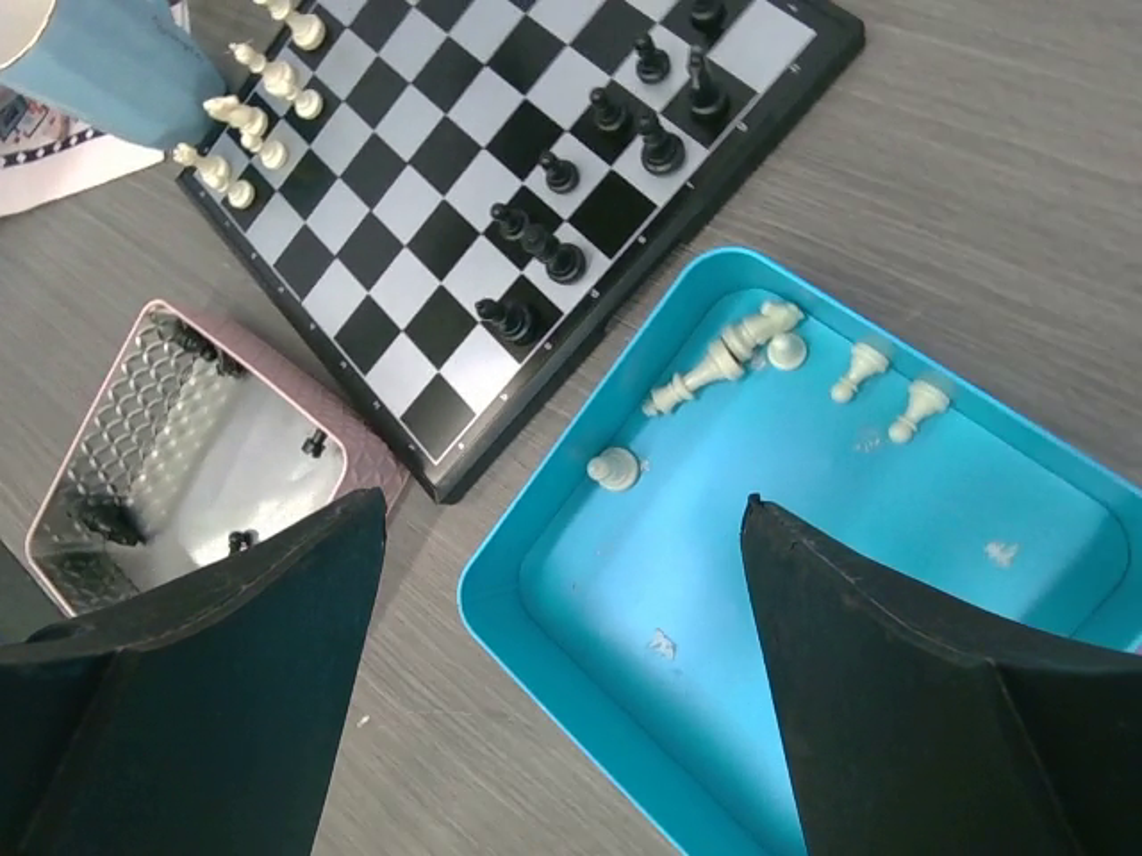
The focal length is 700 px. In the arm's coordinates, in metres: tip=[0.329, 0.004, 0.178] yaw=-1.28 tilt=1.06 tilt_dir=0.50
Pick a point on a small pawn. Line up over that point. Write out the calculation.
Small pawn: at (612, 468)
Where the gripper would land: (699, 523)
Error right in the picture ≈ -0.032 m
Error up in the picture ≈ 0.023 m
Picture right, in the arm's axes = (cos(yaw), sin(yaw)) = (cos(-1.28), sin(-1.28)) = (0.287, -0.958)
Picture up, in the arm's axes = (-sin(yaw), cos(yaw)) = (0.958, 0.287)
Move = error right × picture right + error up × picture up = -0.032 × (0.287, -0.958) + 0.023 × (0.958, 0.287) = (0.013, 0.037) m
Target = tip + move = (0.329, 0.004) + (0.013, 0.037) = (0.342, 0.041) m
Distance to move = √(0.013² + 0.037²) = 0.039 m
Already lined up (within 0.02 m)? 0.039 ≥ 0.02, so no
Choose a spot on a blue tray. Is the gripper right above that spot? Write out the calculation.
Blue tray: at (609, 598)
Where the gripper would land: (699, 523)
Error right in the picture ≈ -0.041 m
Error up in the picture ≈ -0.034 m
Picture right, in the arm's axes = (cos(yaw), sin(yaw)) = (cos(-1.28), sin(-1.28)) = (0.287, -0.958)
Picture up, in the arm's axes = (-sin(yaw), cos(yaw)) = (0.958, 0.287)
Move = error right × picture right + error up × picture up = -0.041 × (0.287, -0.958) + (-0.034) × (0.958, 0.287) = (-0.044, 0.030) m
Target = tip + move = (0.329, 0.004) + (-0.044, 0.030) = (0.285, 0.034) m
Distance to move = √((-0.044)² + 0.030²) = 0.053 m
Lined up (within 0.02 m)? 0.053 ≥ 0.02, so no
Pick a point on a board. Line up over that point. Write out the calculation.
Board: at (370, 239)
Where the gripper would land: (699, 523)
Error right in the picture ≈ -0.168 m
Error up in the picture ≈ 0.147 m
Picture right, in the arm's axes = (cos(yaw), sin(yaw)) = (cos(-1.28), sin(-1.28)) = (0.287, -0.958)
Picture up, in the arm's axes = (-sin(yaw), cos(yaw)) = (0.958, 0.287)
Move = error right × picture right + error up × picture up = -0.168 × (0.287, -0.958) + 0.147 × (0.958, 0.287) = (0.093, 0.203) m
Target = tip + move = (0.329, 0.004) + (0.093, 0.203) = (0.422, 0.207) m
Distance to move = √(0.093² + 0.203²) = 0.223 m
Already lined up (within 0.02 m)? 0.223 ≥ 0.02, so no
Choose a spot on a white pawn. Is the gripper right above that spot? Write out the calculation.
White pawn: at (925, 400)
Where the gripper would land: (699, 523)
Error right in the picture ≈ 0.090 m
Error up in the picture ≈ 0.046 m
Picture right, in the arm's axes = (cos(yaw), sin(yaw)) = (cos(-1.28), sin(-1.28)) = (0.287, -0.958)
Picture up, in the arm's axes = (-sin(yaw), cos(yaw)) = (0.958, 0.287)
Move = error right × picture right + error up × picture up = 0.090 × (0.287, -0.958) + 0.046 × (0.958, 0.287) = (0.070, -0.073) m
Target = tip + move = (0.329, 0.004) + (0.070, -0.073) = (0.399, -0.069) m
Distance to move = √(0.070² + (-0.073)²) = 0.101 m
Lined up (within 0.02 m)? 0.101 ≥ 0.02, so no
